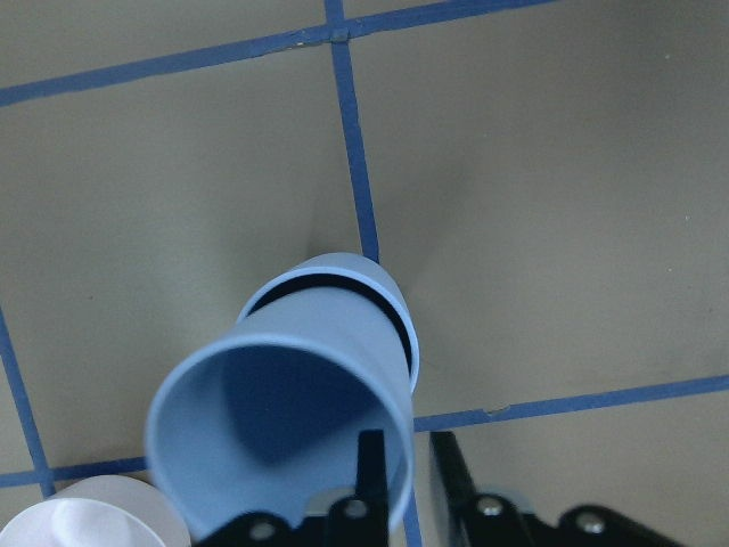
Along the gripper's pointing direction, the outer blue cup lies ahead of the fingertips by 29 millimeters.
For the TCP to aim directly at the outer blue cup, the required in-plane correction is 52 millimeters to the left and 3 millimeters up.
